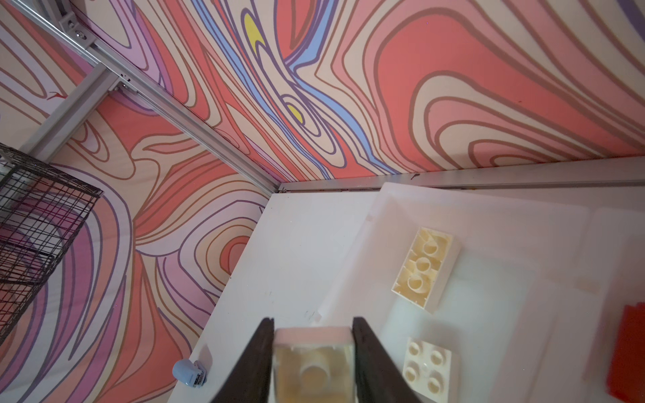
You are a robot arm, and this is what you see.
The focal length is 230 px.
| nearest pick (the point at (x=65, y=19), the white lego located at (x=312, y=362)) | The white lego located at (x=312, y=362). |
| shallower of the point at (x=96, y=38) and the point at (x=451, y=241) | The point at (x=451, y=241). |
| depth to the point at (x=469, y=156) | 9.9 in. |
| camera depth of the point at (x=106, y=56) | 16.0 in. |
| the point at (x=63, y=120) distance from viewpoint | 14.6 in. |
